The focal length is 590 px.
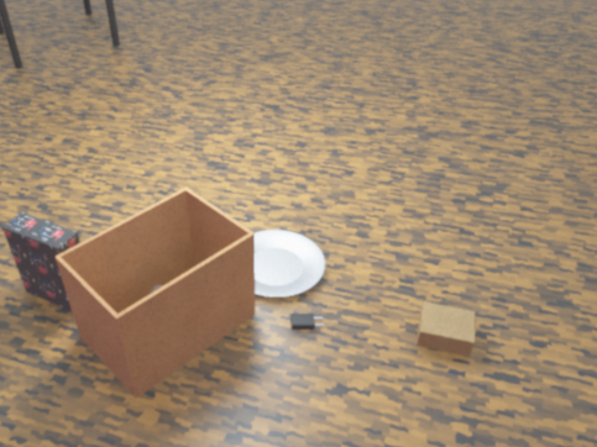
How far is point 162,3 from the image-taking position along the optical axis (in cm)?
260.5

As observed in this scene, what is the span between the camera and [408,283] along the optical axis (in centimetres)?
130.9

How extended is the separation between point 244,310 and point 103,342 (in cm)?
28.7

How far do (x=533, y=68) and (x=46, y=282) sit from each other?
172.7cm

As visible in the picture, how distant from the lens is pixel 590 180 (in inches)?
63.99

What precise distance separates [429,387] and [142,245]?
0.601m

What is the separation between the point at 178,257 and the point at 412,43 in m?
1.421

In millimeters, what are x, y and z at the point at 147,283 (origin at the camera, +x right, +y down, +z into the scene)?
(-317, 126, 1216)

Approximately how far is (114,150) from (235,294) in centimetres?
77.7

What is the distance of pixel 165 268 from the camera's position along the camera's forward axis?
1.236m

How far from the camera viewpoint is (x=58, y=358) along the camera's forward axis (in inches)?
43.26

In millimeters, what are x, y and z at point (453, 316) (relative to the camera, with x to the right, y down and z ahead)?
(291, 180, 1184)

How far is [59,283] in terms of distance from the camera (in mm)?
1145

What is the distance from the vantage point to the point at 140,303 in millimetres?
931

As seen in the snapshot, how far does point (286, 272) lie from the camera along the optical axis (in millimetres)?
1311

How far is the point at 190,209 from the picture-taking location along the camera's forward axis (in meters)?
1.194

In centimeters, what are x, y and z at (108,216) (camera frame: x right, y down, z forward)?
(-47.8, -1.8, 144.3)

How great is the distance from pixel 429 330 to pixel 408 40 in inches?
57.21
